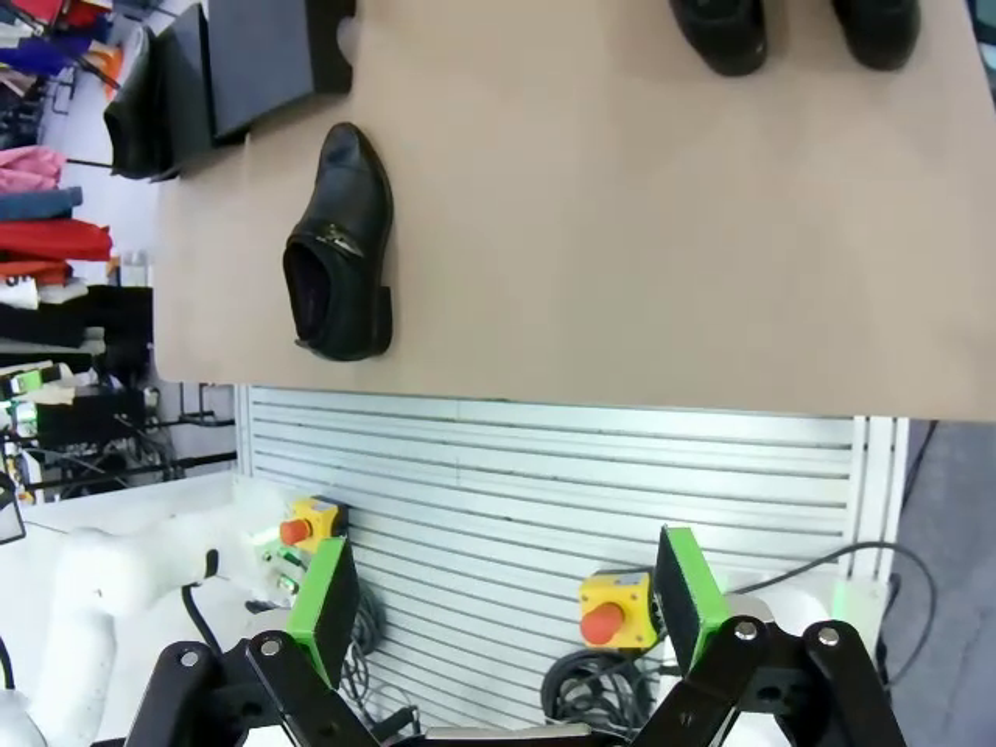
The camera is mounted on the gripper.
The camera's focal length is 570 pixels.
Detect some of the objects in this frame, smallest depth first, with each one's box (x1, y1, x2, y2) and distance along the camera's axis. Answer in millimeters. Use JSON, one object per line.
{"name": "black leather shoe", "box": [833, 0, 921, 72], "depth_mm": 278}
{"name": "black leather shoe", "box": [671, 0, 767, 76], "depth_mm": 331}
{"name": "black leather shoe", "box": [283, 123, 394, 361], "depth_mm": 527}
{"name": "black leather shoe", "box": [104, 26, 173, 179], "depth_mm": 659}
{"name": "blue folded cloth", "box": [0, 187, 82, 221], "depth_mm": 1384}
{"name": "red folded cloth", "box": [0, 219, 112, 261], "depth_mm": 1427}
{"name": "red folded cloth", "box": [0, 260, 70, 286], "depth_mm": 1435}

